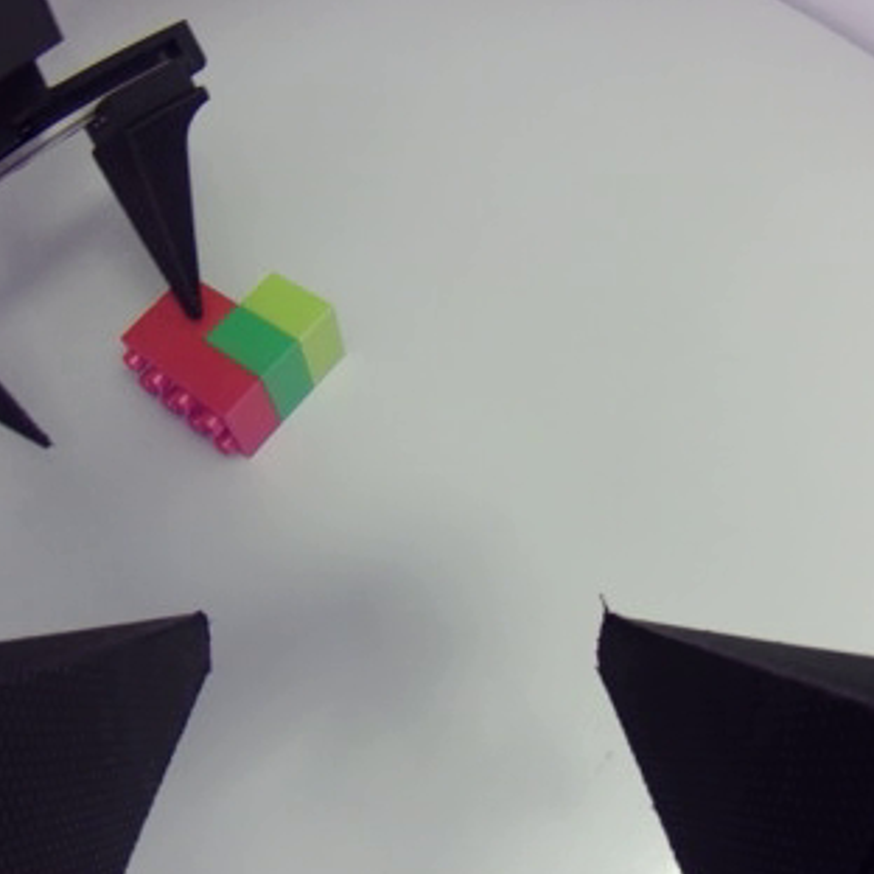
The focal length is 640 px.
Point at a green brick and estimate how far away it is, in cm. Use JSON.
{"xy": [253, 343], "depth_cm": 21.8}
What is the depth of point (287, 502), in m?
0.225
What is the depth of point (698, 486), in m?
0.219
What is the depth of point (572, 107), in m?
0.314
